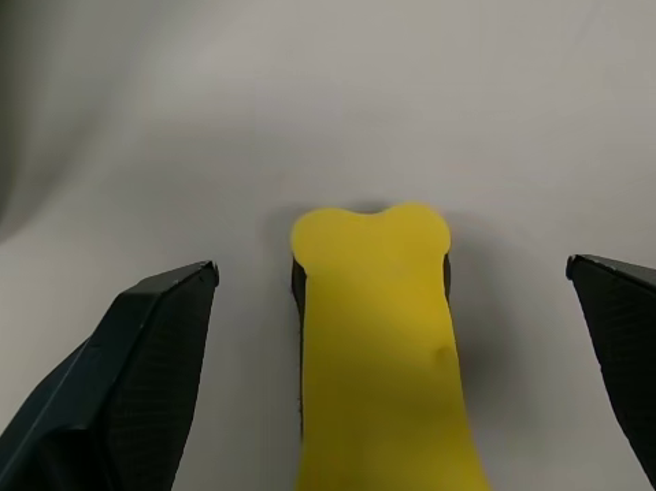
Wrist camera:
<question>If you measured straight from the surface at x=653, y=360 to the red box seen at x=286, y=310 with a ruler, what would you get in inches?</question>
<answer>This image doesn't seem to have a red box in it.</answer>
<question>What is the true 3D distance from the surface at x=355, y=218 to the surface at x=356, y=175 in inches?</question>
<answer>Approx. 0.8 in.</answer>
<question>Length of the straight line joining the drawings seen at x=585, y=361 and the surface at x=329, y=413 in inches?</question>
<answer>I'd need a view that shows the drawings, and this one doesn't.</answer>
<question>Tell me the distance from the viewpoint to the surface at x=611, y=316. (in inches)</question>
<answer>Approx. 3.5 in.</answer>
